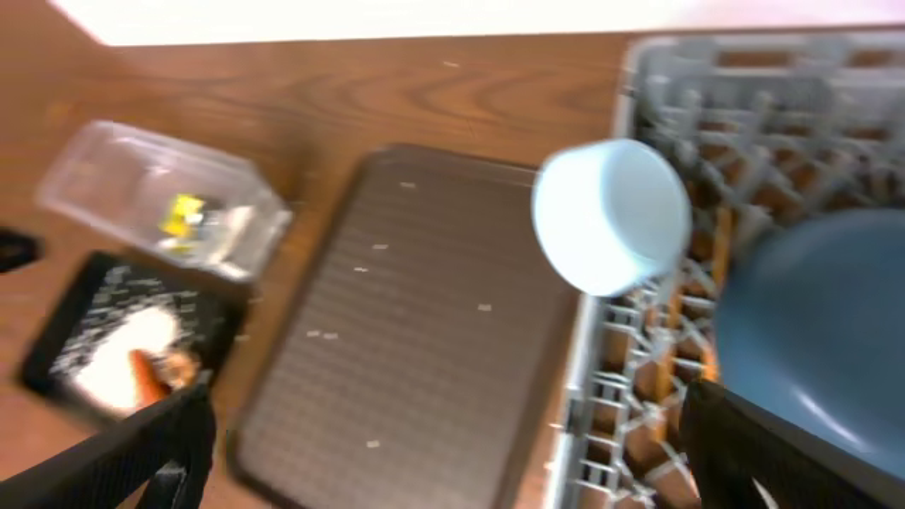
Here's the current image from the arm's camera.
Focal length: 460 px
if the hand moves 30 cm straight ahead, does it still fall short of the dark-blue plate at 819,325 No
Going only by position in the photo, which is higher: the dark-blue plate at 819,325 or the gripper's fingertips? The dark-blue plate at 819,325
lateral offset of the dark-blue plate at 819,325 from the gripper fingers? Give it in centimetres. 22.8 cm right
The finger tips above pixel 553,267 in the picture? No
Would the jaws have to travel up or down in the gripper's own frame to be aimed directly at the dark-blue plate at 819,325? Down
